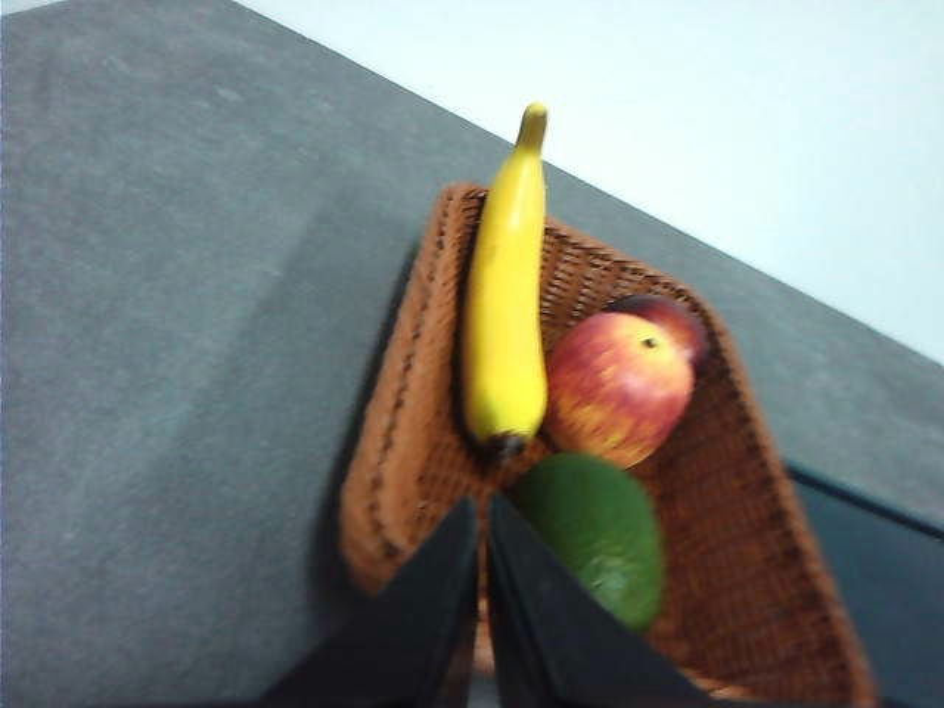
Can you confirm the jaws are lined up with the brown wicker basket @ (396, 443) to within 30 millimeters? Return a boolean.
False
How should I move — left/right, up/down — so the gripper aims at the avocado (mm)? No need to be exact.
Right 40 millimeters and down 67 millimeters
Robot, how far are your fingertips from the yellow banana (mm)? No need to be exact.
204 millimeters
Do you need to move left to be aligned with the red-orange apple? Return a boolean.
False
